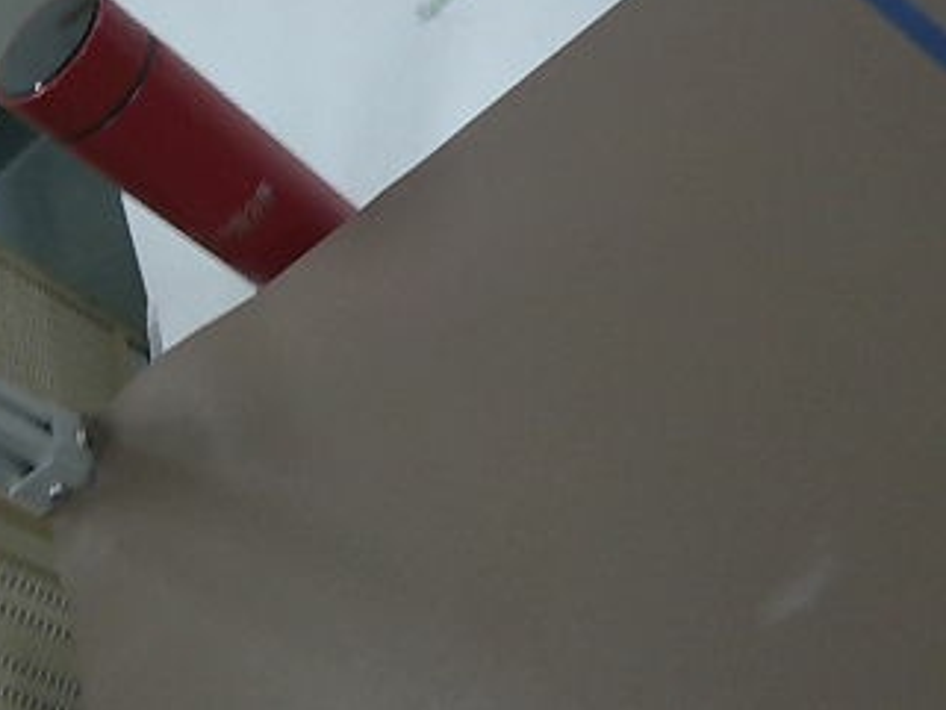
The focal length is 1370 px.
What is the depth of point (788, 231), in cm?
47.6
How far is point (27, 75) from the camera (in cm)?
55.1
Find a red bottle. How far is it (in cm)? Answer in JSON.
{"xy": [166, 142], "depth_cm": 55.7}
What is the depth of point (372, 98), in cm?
83.1
